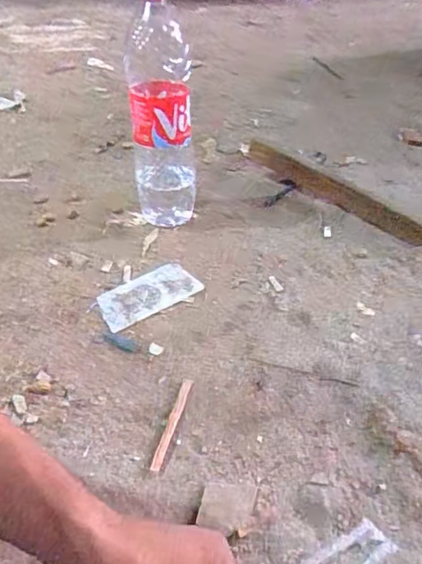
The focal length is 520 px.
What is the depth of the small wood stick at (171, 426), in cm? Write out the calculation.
Edge pixels: (188, 379), (153, 473)
True span ≈ 9.9 cm
Apparent span = √((188 − 153)² + (473 − 379)²) = 100 px
Depth = focal length × true span ÷ apparent span = 520 × 9.9 ÷ 100 = 51.5 cm
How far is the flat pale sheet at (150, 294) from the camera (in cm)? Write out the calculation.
Edge pixels: (102, 318), (192, 275)
True span ≈ 12.9 cm
Apparent span = √((192 − 102)² + (318 − 275)²) = 100 px
Depth = focal length × true span ÷ apparent span = 520 × 12.9 ÷ 100 = 67.1 cm
